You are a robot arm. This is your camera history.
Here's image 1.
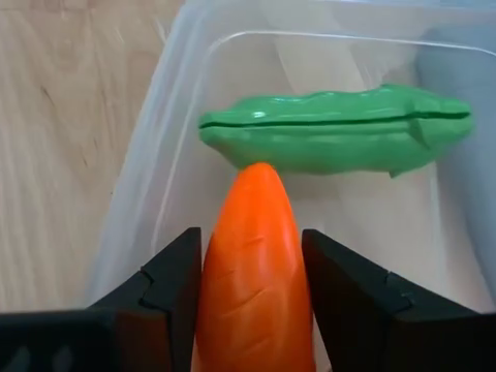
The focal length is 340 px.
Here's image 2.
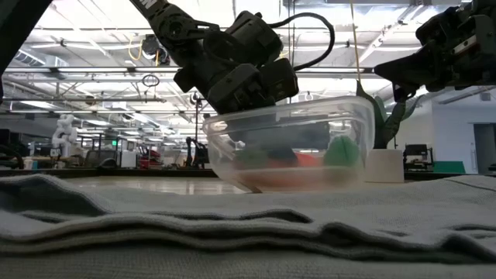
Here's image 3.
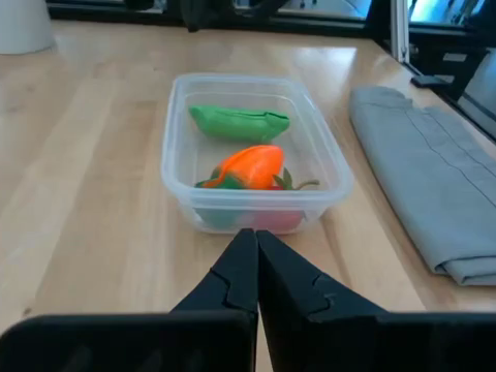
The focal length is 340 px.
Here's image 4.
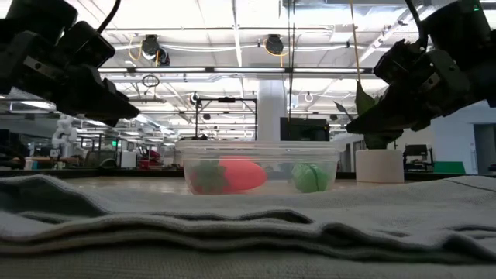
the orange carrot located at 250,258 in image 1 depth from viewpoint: 9 centimeters
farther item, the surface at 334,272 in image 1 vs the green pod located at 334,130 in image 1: the green pod located at 334,130 in image 1
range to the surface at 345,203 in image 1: 15 centimeters
